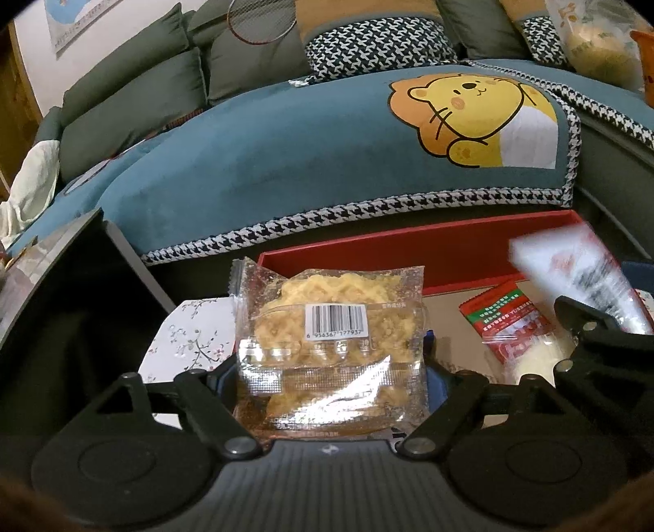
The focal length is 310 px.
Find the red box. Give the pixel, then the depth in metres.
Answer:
[409,246], 0.241 metres

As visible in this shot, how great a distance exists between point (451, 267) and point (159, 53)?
1213 millimetres

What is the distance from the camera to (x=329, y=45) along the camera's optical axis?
53.3 cm

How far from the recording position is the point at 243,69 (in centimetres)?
72.7

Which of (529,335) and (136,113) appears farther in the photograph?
(136,113)

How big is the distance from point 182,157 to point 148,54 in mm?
898

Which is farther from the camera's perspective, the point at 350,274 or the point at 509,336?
the point at 509,336

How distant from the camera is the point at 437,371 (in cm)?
11.5

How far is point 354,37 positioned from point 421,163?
44.1 centimetres

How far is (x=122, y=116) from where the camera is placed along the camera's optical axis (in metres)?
0.80

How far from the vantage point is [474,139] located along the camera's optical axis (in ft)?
1.01

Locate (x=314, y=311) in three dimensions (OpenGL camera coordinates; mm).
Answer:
(-7, -12, -135)

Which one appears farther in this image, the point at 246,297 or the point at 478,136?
the point at 478,136

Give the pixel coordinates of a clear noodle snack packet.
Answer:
[327,348]

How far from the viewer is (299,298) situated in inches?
5.68

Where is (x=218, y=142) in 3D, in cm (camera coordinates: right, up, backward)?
(-14.9, 19.1, -35.7)

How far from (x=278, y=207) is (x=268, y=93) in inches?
16.49

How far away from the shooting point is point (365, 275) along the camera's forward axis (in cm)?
15.5

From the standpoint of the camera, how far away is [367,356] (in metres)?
0.13
